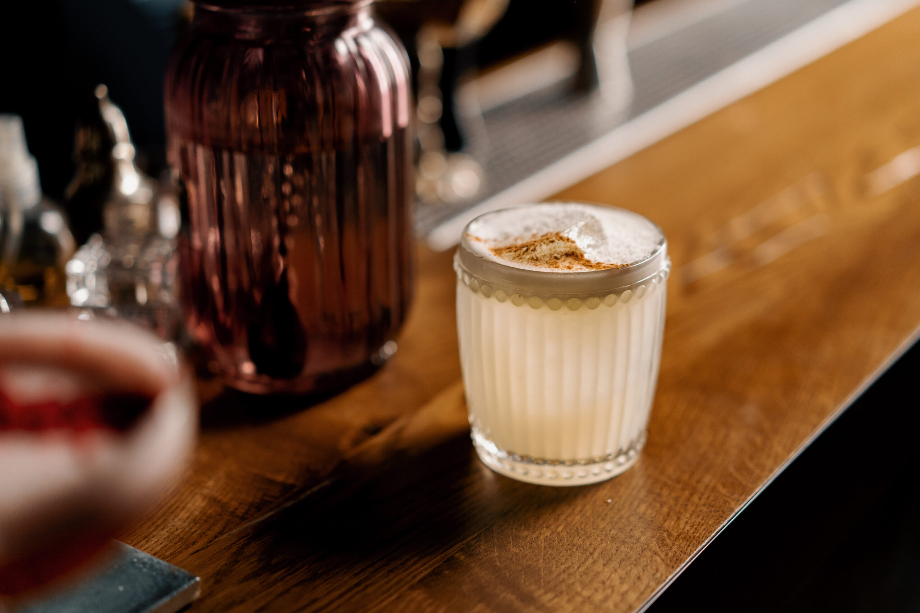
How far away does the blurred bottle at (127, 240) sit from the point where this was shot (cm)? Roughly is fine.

70 cm.

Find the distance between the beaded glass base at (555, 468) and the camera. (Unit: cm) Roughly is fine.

56 cm.

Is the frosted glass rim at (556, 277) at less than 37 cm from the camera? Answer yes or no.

No.

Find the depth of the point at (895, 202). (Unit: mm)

862 mm.

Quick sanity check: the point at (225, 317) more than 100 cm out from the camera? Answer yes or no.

No.

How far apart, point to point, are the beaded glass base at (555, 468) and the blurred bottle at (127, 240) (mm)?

270 mm.

